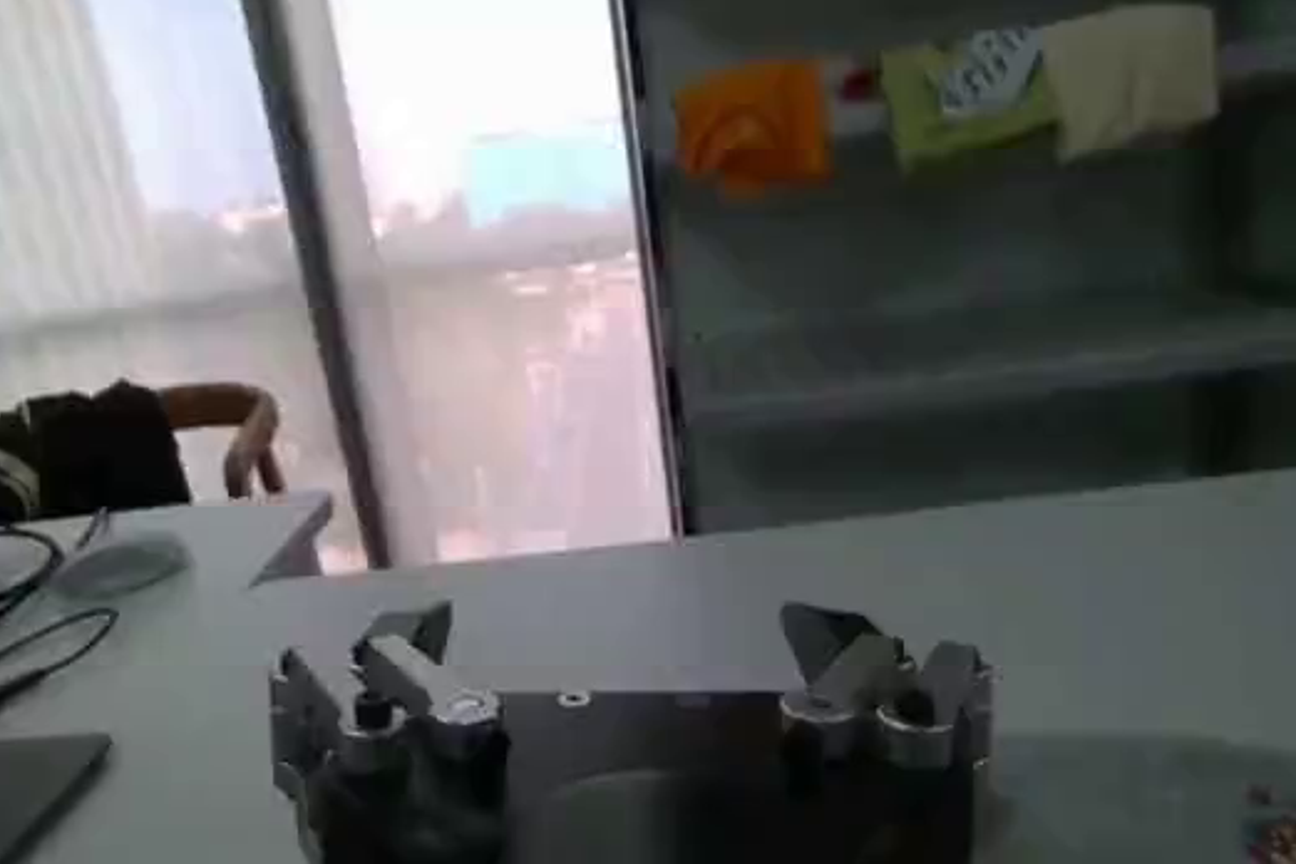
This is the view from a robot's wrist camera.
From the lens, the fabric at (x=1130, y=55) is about 98 centimetres away.
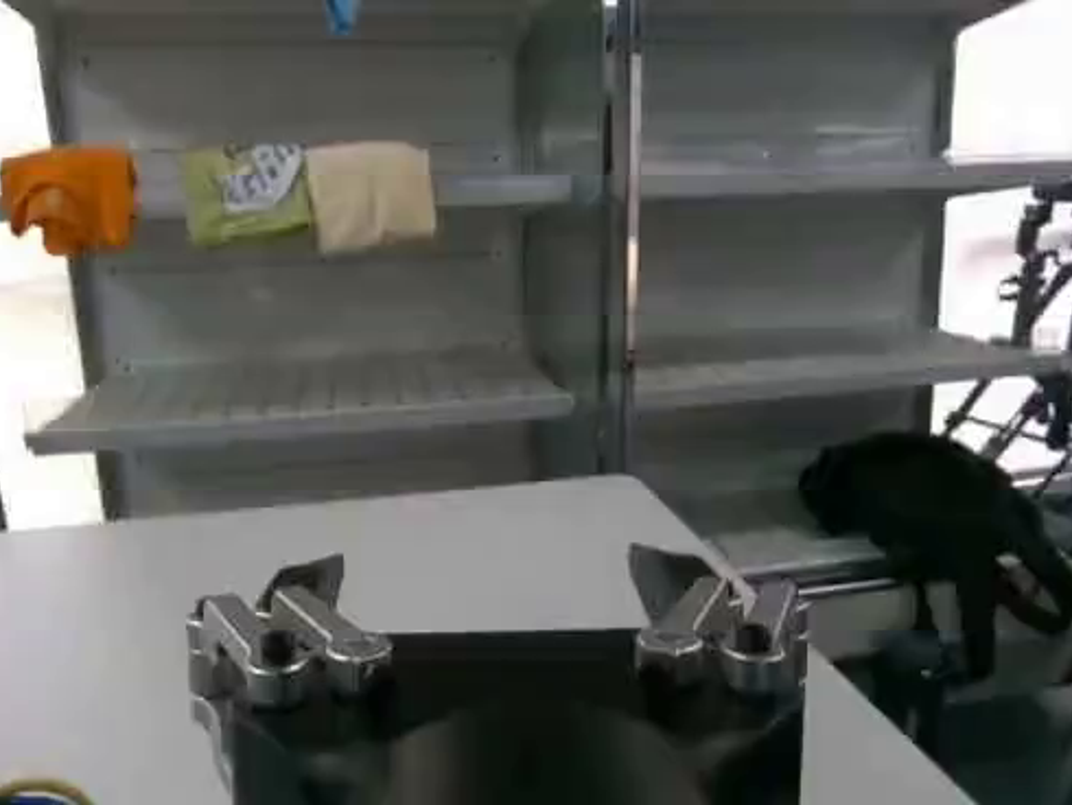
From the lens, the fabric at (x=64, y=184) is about 106 centimetres away.
